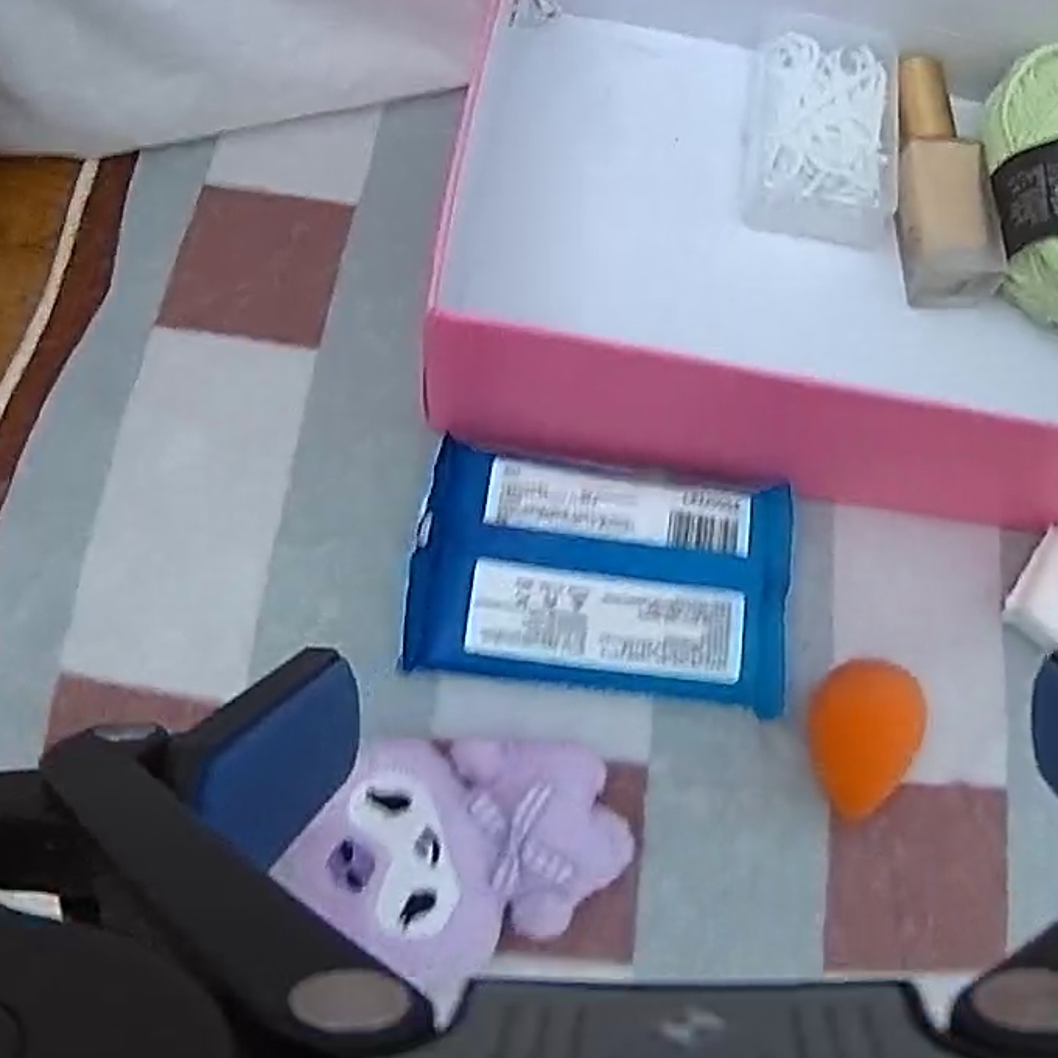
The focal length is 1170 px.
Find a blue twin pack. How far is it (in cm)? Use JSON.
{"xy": [598, 595], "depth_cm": 37.5}
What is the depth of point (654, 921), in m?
0.344
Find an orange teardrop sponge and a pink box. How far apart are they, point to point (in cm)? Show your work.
Orange teardrop sponge: pixel (862, 733), depth ≈ 35.8 cm
Pink box: pixel (830, 430), depth ≈ 36.0 cm
Difference in the image plane ≈ 9.8 cm
Depth difference = 36.0 - 35.8 = 0.2 cm
Total distance = √(difference in the image plane² + depth difference²) = √(9.8² + 0.2²) = 9.8 cm
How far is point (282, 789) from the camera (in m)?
0.108
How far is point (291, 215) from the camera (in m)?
0.438
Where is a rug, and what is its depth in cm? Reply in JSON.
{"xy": [240, 366], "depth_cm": 40.5}
